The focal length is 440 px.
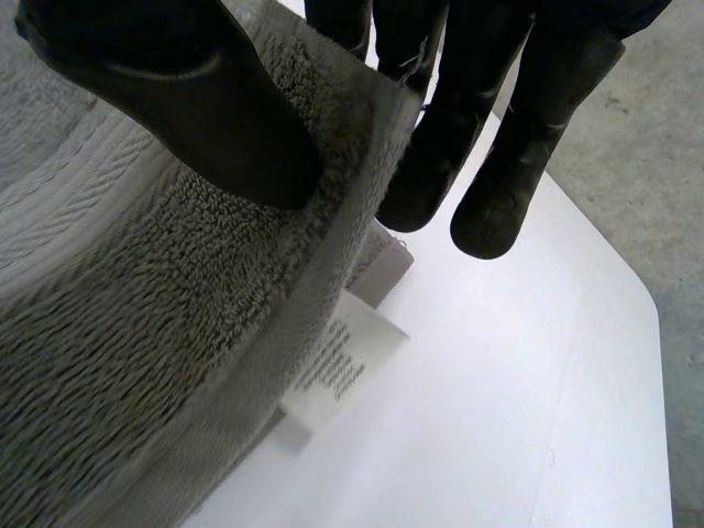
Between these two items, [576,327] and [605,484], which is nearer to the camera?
[605,484]

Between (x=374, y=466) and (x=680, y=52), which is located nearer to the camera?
(x=374, y=466)

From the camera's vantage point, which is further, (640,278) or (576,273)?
(640,278)

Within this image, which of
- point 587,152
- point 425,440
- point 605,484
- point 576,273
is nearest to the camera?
point 425,440

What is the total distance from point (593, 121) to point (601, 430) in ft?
1.252

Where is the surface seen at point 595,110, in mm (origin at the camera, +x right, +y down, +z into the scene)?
(298, -181, 518)

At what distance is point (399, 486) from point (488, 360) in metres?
0.113

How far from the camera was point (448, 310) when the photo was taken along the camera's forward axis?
275mm

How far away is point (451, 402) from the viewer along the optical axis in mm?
234

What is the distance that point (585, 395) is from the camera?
0.321 m

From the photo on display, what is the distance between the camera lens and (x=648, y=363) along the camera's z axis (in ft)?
1.421

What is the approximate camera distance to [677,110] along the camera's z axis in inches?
18.84

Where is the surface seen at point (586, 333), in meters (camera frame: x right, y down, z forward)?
(0.209, 0.064, 0.377)

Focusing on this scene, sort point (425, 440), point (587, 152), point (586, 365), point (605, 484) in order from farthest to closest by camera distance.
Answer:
point (587, 152) → point (586, 365) → point (605, 484) → point (425, 440)

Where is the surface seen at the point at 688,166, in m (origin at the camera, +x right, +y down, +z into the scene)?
(0.393, -0.108, 0.496)

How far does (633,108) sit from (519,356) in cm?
38.2

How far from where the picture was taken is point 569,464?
26.6 cm

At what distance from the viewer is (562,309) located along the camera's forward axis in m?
0.374

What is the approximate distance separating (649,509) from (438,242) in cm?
23.3

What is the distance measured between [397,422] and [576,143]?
486 millimetres

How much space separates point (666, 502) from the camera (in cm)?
31.3

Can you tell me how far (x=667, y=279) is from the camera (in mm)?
555

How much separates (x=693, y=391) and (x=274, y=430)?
0.672 meters
